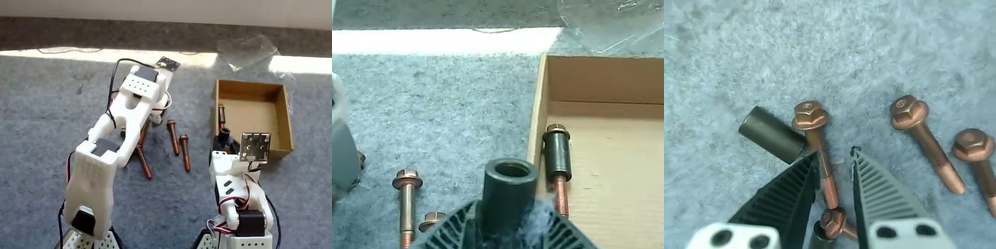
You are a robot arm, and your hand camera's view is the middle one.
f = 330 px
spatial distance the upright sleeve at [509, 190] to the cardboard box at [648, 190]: 0.162 m.
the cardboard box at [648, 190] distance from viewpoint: 0.226 m.
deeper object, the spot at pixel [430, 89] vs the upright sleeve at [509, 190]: The spot at pixel [430, 89].
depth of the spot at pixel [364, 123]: 0.300 m.
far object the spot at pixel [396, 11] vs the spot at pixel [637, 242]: The spot at pixel [396, 11].
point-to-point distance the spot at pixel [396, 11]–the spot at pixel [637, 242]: 0.366 m.
